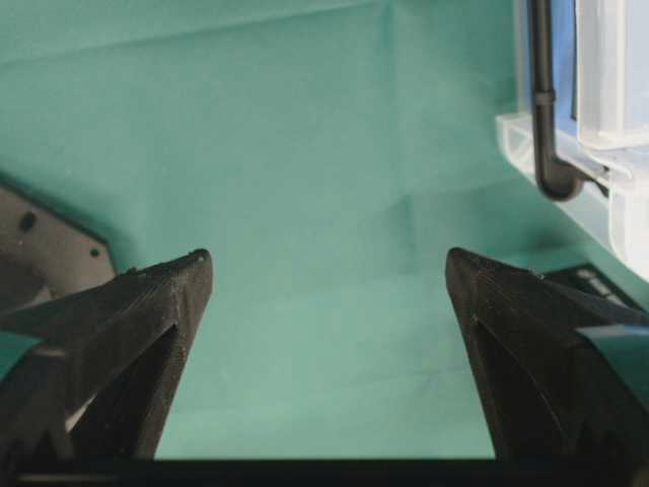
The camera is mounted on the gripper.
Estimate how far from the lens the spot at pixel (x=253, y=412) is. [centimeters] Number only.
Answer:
43.9
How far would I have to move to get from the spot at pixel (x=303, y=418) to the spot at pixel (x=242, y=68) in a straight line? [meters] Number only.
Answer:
0.237
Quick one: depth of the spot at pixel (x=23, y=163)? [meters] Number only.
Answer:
0.364
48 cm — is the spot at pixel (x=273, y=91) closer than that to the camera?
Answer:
Yep
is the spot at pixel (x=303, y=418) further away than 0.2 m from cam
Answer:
Yep
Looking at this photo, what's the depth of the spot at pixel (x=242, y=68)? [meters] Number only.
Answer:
0.351
